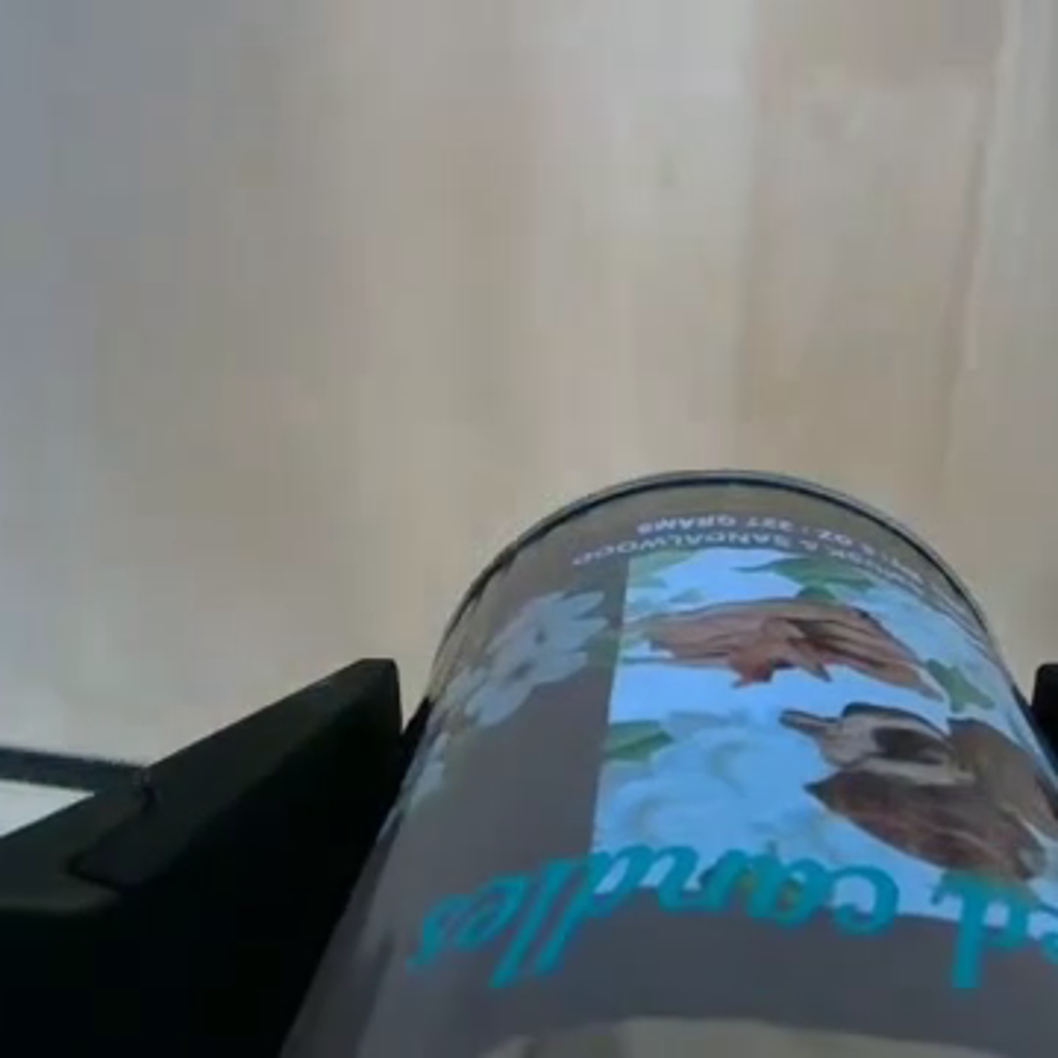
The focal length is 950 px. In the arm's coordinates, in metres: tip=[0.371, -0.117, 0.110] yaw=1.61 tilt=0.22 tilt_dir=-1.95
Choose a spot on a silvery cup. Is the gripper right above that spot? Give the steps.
Silvery cup: pixel (774, 771)
Going straight down, the gripper lands at: (766, 497)
Offset right in the image ≈ 0.010 m
Offset up in the image ≈ 0.015 m, after correcting for the viewing angle (in raw pixels, the point is below the landing spot)
Image right, in the arm's axes = (cos(yaw), sin(yaw)) = (cos(1.61), sin(1.61)) = (-0.039, 0.999)
Image up, in the arm's axes = (-sin(yaw), cos(yaw)) = (-0.999, -0.039)
Move = offset right · image right + offset up · image up = 0.010 · (-0.039, 0.999) + 0.015 · (-0.999, -0.039) = (-0.015, 0.009) m
Goal = tip + move = (0.371, -0.117) + (-0.015, 0.009) = (0.356, -0.108) m
Distance to move = √((-0.015)² + 0.009²) = 0.017 m
Lined up (within 0.02 m)? 0.017 < 0.02, so yes
